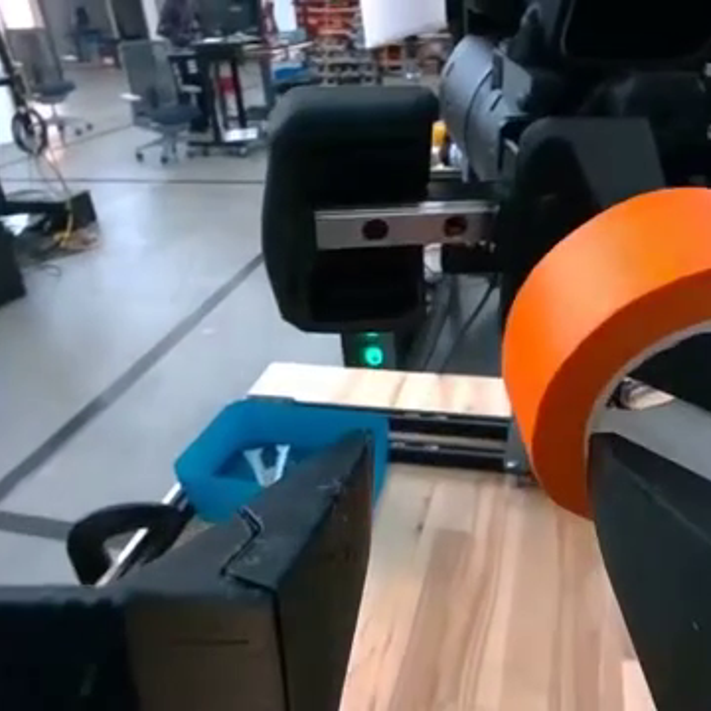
Operator: How much left-right adjustment before the fingers are lined up with the orange roll at <684, 263> in centimetres? Positive means right.
Robot: +2.9
